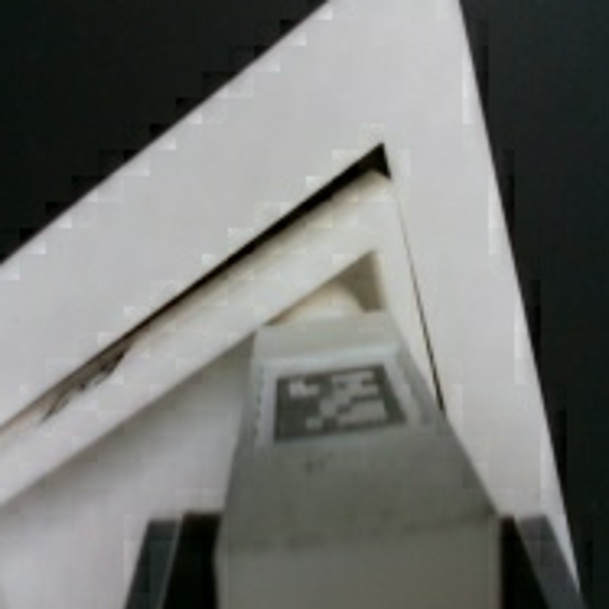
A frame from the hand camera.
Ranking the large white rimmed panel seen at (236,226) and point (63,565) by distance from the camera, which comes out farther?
point (63,565)

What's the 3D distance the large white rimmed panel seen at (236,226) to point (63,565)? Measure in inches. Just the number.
3.6

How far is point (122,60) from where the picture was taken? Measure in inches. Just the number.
5.5

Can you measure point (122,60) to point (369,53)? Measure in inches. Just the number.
2.8

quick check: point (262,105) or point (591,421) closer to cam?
point (262,105)

